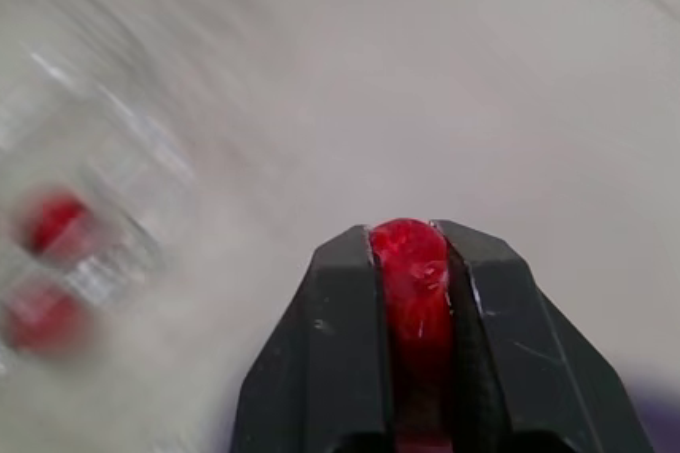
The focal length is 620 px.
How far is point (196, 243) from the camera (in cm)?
26.6
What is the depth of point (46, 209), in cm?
26.0
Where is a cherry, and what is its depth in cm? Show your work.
Location: (409, 272)
Endpoints: (408, 219), (414, 378)
Apparent size = sqrt((414 - 408)**2 + (378 - 219)**2) = 159 px
Actual size ~ 2.1 cm
Distance = focal length * actual size / apparent size = 620 * 2.1 / 159 = 8.2 cm
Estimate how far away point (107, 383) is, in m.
0.246
